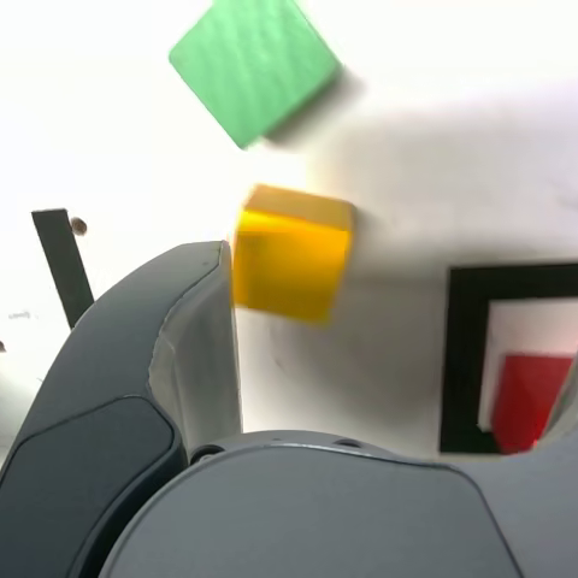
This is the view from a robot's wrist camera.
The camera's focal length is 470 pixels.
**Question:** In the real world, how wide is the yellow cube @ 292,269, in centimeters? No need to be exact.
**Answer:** My estimate is 4 centimeters.

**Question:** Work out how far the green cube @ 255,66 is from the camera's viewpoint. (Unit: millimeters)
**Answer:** Estimated at 144 millimeters.

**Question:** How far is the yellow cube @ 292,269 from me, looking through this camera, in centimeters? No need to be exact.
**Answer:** Depth: 17 centimeters.

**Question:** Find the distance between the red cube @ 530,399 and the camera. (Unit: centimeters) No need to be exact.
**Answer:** Roughly 18 centimeters.

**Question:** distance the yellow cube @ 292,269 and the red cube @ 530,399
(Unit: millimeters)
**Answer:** Looks like 109 millimeters.

